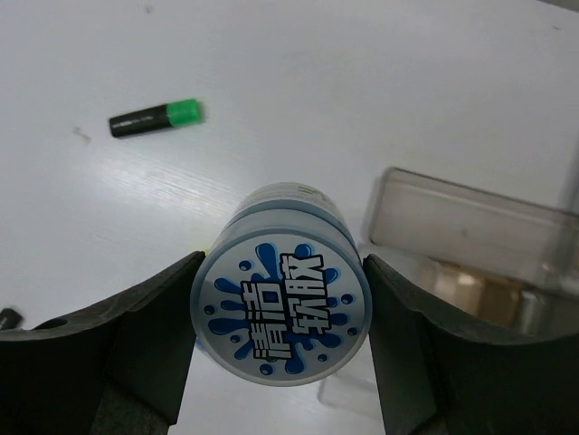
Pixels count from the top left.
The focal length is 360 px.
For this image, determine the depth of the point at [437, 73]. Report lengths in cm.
40.3cm
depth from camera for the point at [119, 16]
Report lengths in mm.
416mm
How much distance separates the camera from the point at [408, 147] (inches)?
15.9in
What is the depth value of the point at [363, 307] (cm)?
11.3cm
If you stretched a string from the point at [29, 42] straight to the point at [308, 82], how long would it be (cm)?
33.6cm
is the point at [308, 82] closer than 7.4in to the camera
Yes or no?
no
